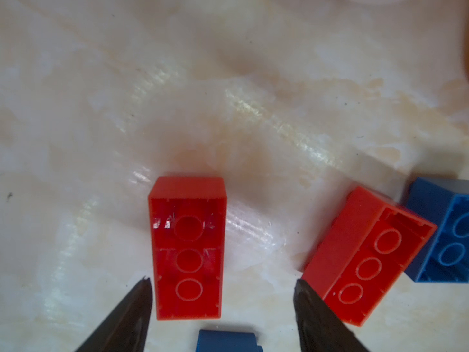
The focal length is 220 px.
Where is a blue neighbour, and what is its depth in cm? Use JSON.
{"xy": [459, 231], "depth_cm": 10.7}
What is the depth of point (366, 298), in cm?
11.4
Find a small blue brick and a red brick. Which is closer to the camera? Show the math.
Small blue brick: pixel (227, 347), depth: about 13.7 cm
Red brick: pixel (188, 247), depth: about 9.6 cm
Comparison: 9.6 < 13.7
Answer: red brick
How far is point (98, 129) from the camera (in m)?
0.099
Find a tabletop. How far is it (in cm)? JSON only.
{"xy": [51, 110], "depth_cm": 9.5}
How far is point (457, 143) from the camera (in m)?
0.114
